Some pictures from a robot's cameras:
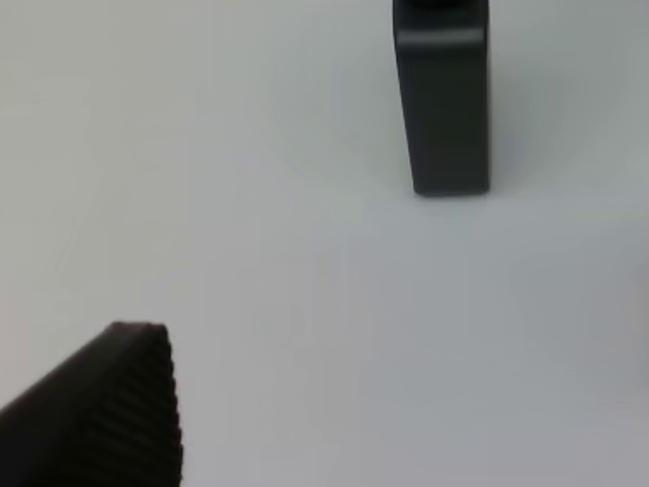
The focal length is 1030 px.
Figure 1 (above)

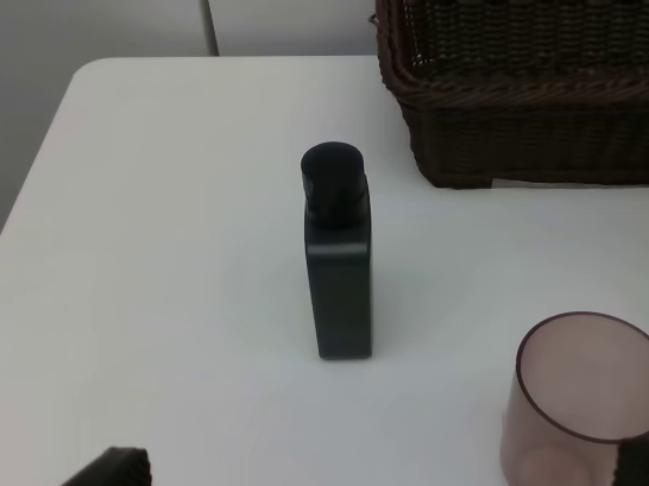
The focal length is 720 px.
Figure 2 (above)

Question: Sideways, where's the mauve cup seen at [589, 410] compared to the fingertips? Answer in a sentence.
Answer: I'd say 11.1 centimeters to the right.

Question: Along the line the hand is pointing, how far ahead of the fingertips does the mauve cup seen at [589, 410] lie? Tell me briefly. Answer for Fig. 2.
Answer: Around 20.8 centimeters forward.

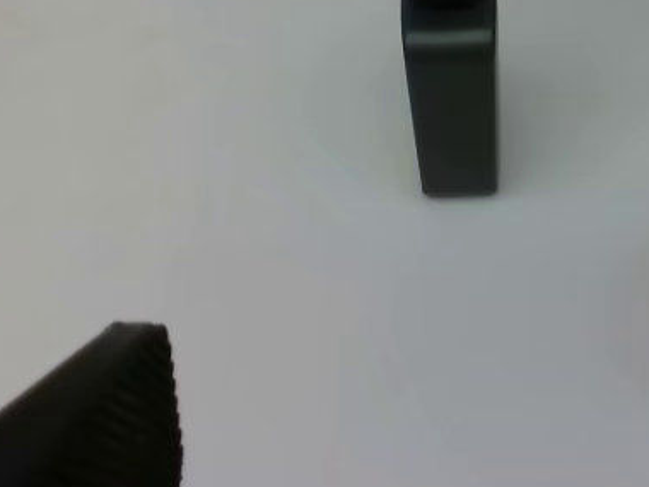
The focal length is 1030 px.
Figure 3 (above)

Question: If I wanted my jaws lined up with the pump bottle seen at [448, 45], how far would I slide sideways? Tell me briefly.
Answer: Best guess: 1.2 centimeters to the left.

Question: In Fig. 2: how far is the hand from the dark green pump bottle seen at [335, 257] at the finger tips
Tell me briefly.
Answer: About 23.5 centimeters straight-line.

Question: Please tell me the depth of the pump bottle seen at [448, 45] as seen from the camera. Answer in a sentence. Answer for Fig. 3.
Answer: It's about 35.4 centimeters away.

